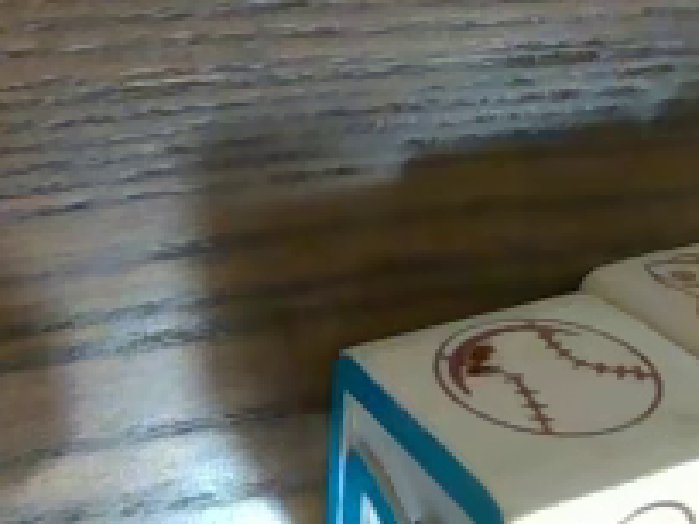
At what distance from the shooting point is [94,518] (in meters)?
0.11

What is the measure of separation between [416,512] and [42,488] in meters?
0.04

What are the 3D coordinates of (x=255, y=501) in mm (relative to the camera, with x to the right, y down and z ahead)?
(-10, 25, 116)

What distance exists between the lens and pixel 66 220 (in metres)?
0.09

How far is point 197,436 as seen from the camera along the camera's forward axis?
0.11 m

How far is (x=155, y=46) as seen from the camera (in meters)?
0.09

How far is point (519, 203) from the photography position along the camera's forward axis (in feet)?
0.39

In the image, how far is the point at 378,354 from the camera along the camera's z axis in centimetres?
10.8

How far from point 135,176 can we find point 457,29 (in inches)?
1.31

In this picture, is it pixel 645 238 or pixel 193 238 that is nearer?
pixel 193 238

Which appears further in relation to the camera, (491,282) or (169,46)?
(491,282)

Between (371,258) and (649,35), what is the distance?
0.120ft

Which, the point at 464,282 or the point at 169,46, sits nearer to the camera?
the point at 169,46

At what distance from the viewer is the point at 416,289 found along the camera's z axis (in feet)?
0.38

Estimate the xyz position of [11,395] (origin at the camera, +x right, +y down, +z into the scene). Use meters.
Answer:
(-0.030, 0.012, 0.097)

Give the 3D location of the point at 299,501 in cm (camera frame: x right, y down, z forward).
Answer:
(-0.6, 2.6, 11.9)

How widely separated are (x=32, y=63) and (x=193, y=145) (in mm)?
16

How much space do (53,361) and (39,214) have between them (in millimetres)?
14

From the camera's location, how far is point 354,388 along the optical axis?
0.11 meters

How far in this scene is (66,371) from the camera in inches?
3.90
